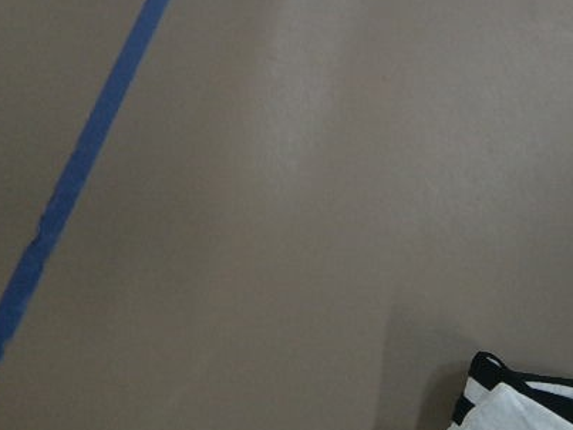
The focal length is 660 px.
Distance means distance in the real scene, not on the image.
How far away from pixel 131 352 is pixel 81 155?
0.289 feet

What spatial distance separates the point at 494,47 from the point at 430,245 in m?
0.14

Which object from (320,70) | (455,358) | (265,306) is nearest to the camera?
(265,306)

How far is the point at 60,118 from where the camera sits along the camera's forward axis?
11.84 inches

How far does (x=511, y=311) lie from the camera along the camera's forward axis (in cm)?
34.3

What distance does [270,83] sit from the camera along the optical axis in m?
0.34

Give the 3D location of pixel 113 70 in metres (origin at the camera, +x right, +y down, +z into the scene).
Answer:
(-0.080, -0.067, 0.314)

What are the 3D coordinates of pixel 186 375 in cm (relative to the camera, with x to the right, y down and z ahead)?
(-4.2, 6.8, 28.8)

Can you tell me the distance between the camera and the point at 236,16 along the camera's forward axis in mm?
340

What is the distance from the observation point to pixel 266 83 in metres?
0.34

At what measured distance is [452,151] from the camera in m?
0.36

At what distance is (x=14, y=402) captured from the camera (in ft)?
0.88

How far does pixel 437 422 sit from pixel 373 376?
0.128 feet

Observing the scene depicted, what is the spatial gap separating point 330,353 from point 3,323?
13.8 centimetres

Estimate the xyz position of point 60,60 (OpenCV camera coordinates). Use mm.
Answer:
(-101, -70, 308)

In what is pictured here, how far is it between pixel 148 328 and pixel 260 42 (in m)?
0.15

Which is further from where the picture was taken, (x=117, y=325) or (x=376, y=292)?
(x=376, y=292)

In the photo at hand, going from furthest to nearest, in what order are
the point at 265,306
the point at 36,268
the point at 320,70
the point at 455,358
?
the point at 320,70
the point at 455,358
the point at 265,306
the point at 36,268

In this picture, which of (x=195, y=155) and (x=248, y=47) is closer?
(x=195, y=155)

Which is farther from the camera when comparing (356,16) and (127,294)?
(356,16)

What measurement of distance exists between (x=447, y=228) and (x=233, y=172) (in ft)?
0.38

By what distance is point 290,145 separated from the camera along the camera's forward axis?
0.33m

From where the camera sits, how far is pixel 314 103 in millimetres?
341
